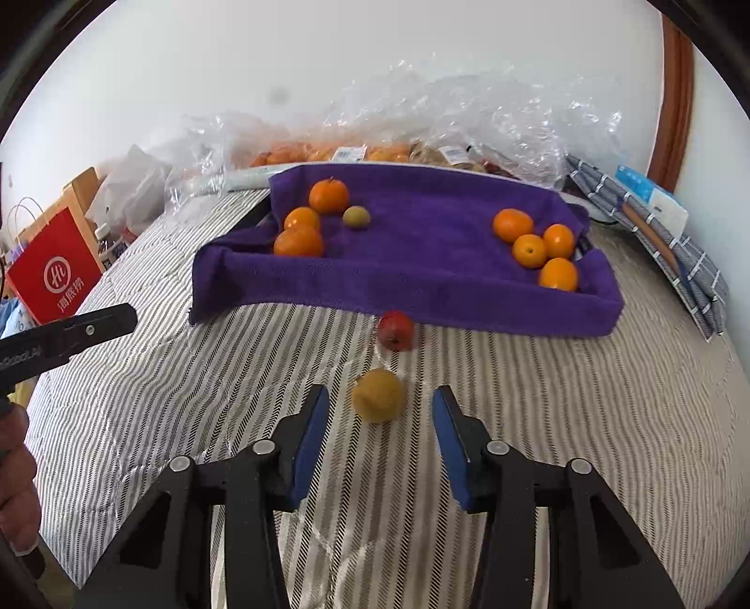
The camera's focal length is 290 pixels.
Q: Is the gripper opening of 2 in too narrow to fit around the small greenish-brown fruit at 378,392? True or false?
A: False.
Q: Does the small greenish-brown fruit at 378,392 lie farther from the camera than the purple towel at 431,258, or closer to it?
A: closer
Q: vertically in the picture, does the purple towel at 431,258 go down or up to reach the small greenish-brown fruit at 378,392?
A: down
